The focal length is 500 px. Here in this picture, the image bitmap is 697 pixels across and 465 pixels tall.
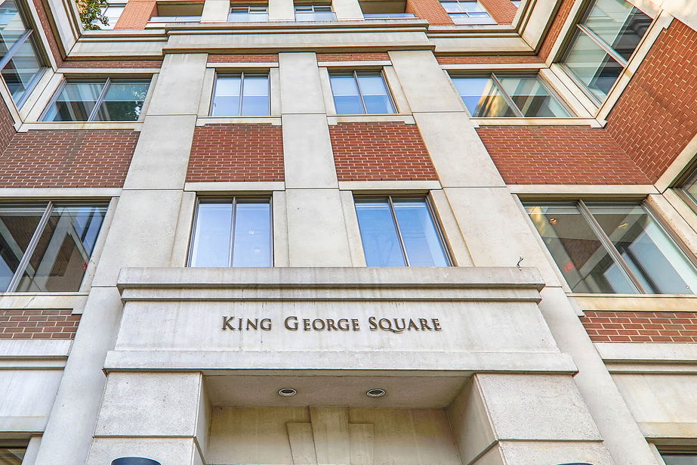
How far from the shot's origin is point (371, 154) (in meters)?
9.87

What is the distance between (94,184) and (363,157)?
5.21m

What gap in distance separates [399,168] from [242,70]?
498 cm

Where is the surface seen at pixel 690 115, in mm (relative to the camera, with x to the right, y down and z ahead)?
(5649, -2035, 9674)

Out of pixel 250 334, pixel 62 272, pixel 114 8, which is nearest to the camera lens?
pixel 250 334

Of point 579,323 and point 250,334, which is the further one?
point 579,323

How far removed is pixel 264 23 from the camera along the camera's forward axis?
41.8ft

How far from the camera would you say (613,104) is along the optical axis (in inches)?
450

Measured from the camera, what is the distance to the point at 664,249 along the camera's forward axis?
966 cm

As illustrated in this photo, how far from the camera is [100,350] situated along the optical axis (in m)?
6.39

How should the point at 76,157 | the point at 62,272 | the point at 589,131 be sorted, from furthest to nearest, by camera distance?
the point at 589,131 → the point at 76,157 → the point at 62,272

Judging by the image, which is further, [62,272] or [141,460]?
[62,272]

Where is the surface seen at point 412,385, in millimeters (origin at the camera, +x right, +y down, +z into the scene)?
(727, 1914, 6636)

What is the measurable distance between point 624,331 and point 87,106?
445 inches

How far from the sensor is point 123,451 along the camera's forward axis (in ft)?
17.2

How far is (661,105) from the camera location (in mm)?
10320

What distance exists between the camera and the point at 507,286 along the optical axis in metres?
7.35

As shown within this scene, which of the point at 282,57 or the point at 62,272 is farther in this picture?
the point at 282,57

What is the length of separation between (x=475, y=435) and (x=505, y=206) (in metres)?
4.10

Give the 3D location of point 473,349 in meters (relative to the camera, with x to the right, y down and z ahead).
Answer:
(1.48, 1.46, 6.74)

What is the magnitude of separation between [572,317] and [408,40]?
7969mm

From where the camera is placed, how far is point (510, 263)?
831 cm

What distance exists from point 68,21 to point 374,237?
10050 mm
